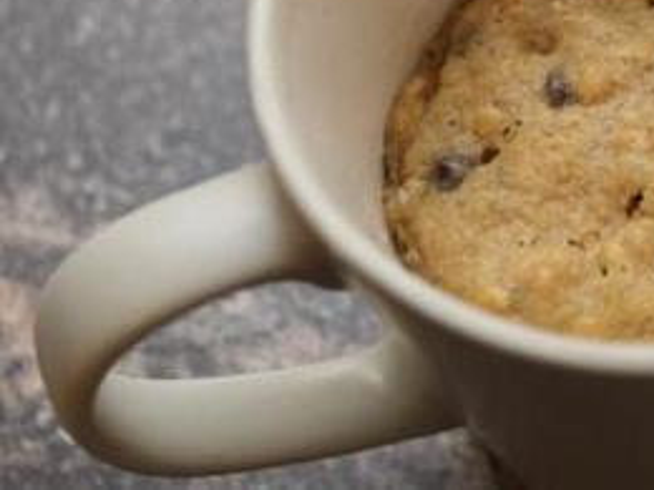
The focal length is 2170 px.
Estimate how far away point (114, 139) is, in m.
0.373
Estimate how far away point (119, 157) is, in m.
0.371
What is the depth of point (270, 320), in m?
0.352
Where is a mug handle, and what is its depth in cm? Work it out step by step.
Position in the image: (237, 403)
Edge pixels: (46, 287), (454, 423)
Apparent span = √((454 − 46)² + (423 − 287)²) = 430 px
Real span ≈ 5.3 cm
Distance = focal length × real span ÷ apparent span = 2170 × 5.3 ÷ 430 = 26.7 cm
